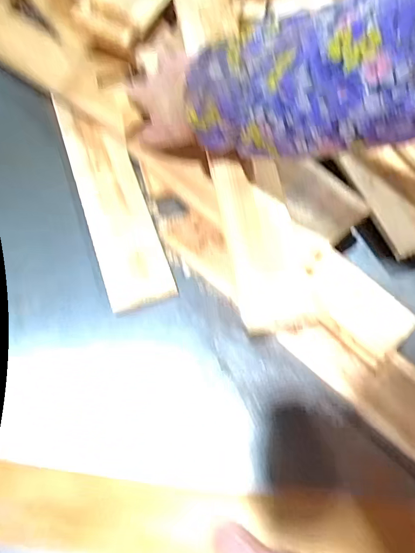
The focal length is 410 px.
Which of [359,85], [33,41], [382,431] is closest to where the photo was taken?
[359,85]

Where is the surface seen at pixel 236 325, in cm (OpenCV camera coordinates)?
(3.4, 5.7, 48.5)

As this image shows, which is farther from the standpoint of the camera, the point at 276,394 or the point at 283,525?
the point at 276,394

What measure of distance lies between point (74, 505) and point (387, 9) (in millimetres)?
434

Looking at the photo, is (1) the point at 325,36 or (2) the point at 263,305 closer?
(1) the point at 325,36

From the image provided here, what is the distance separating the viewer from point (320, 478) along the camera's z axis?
1.361ft

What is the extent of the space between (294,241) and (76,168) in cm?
31.9

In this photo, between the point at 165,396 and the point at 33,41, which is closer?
the point at 165,396

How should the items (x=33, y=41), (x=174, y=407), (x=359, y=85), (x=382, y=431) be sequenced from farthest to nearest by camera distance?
(x=33, y=41) > (x=174, y=407) > (x=382, y=431) > (x=359, y=85)

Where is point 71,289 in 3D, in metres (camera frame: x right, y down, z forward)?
(-0.172, 0.016, 0.523)

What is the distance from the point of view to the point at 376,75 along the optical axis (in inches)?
11.25

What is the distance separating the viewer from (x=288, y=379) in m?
0.461

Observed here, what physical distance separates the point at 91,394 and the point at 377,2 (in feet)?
1.514

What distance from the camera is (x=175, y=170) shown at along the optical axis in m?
0.541

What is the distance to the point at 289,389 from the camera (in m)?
0.457

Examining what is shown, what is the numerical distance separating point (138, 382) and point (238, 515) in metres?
0.212

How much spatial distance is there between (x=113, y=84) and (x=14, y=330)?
362 millimetres

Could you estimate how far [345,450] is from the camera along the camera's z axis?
0.423 m

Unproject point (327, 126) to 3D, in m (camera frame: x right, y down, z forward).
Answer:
(0.096, -0.119, 0.330)

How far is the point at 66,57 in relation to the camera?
2.005 feet

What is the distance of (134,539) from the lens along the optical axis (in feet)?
1.015

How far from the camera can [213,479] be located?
43.0 centimetres

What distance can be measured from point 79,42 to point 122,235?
291mm
